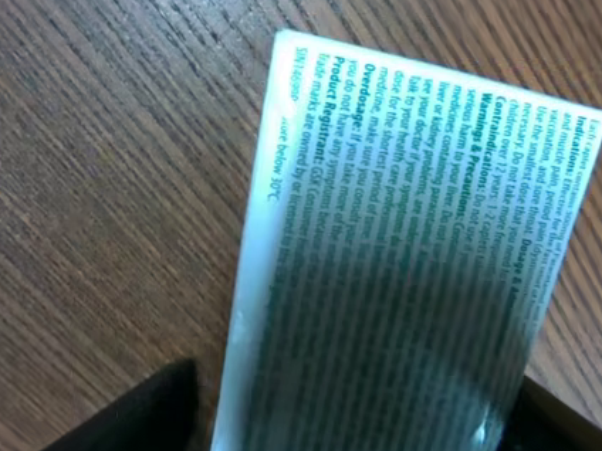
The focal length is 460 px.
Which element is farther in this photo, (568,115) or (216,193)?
(216,193)

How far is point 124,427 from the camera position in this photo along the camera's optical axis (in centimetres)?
7.1

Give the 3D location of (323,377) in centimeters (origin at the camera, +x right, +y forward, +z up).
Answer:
(0.3, 7.0, -2.3)

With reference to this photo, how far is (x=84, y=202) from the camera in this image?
3.81 inches

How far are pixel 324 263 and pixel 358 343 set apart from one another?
14 mm

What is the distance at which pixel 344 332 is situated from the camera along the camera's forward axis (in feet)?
0.225

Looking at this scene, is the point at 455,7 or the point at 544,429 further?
the point at 455,7

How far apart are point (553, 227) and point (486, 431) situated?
0.035 meters

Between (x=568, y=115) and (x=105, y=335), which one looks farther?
(x=105, y=335)

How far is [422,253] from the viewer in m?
0.066

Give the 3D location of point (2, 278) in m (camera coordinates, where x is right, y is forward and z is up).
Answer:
(-0.061, 0.099, -0.011)

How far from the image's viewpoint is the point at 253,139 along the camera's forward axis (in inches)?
3.72

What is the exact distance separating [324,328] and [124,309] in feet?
0.170

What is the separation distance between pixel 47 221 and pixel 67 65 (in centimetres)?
3.1

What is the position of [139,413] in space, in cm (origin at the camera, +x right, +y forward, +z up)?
(-2.5, 7.5, -3.0)

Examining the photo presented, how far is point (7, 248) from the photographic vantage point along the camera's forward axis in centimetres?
9.8

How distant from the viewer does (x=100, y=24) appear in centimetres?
9.1

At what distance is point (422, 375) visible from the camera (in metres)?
0.070

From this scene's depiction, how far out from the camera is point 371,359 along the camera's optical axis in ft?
0.227

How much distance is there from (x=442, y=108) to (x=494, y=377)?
43mm
